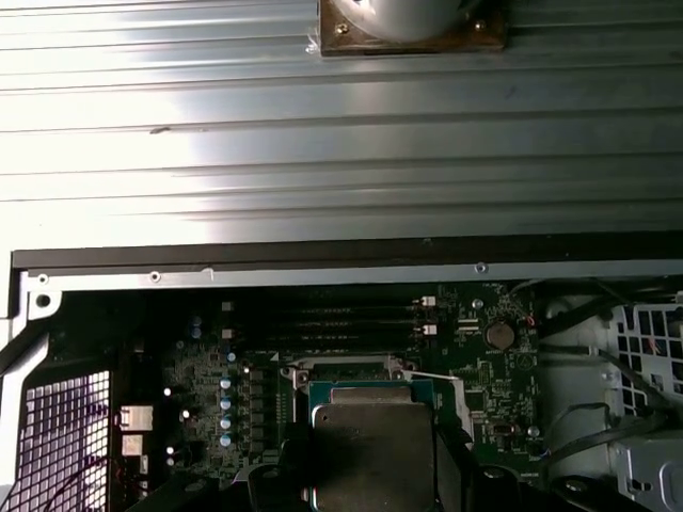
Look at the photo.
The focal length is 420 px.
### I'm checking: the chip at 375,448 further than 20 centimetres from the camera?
Nope

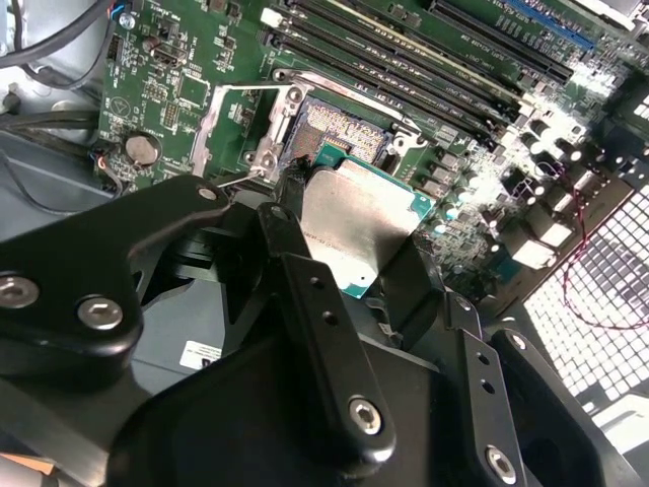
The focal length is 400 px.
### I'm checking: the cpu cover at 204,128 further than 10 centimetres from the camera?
Yep

